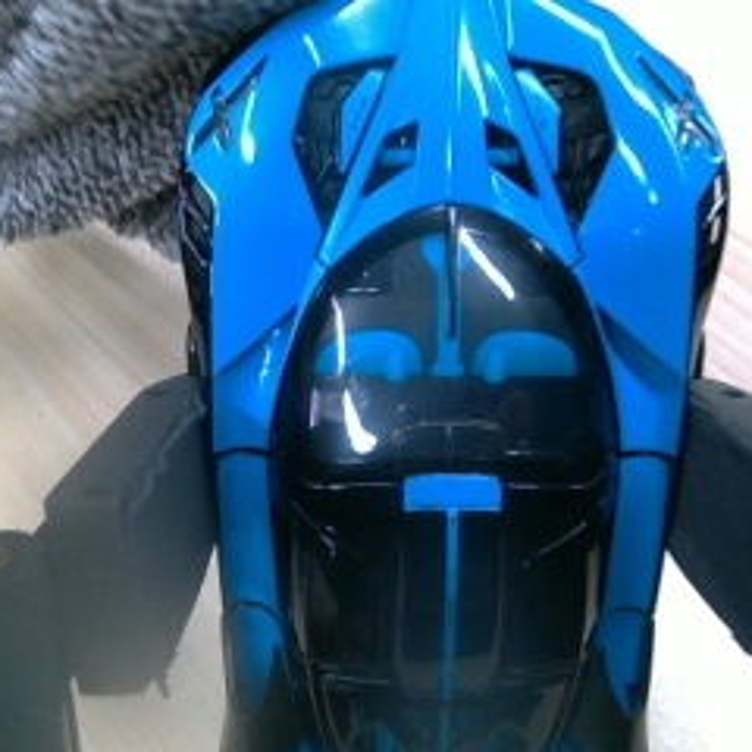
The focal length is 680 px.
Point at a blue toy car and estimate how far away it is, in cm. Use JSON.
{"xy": [455, 173], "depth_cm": 7.1}
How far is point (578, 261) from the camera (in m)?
0.074
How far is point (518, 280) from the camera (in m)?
0.074
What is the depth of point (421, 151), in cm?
7.1
